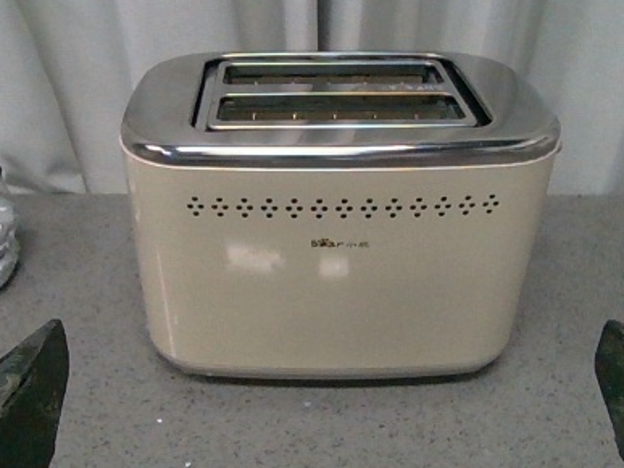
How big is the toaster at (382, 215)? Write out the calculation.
True size ≈ 23.0 cm
Edge pixels: (133, 215), (539, 215)
Size in the image = 539 − 133 = 406 px
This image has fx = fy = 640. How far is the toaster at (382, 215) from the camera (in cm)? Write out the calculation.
Distance from the camera = focal length × true size ÷ size in the image = 640 × 23.0 ÷ 406 = 36.3 cm
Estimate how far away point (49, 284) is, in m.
0.523
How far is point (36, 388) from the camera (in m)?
0.086
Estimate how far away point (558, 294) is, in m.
0.508
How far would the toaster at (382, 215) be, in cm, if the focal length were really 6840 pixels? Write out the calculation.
Distance from the camera = focal length × true size ÷ size in the image = 6840 × 23.0 ÷ 406 = 387.5 cm
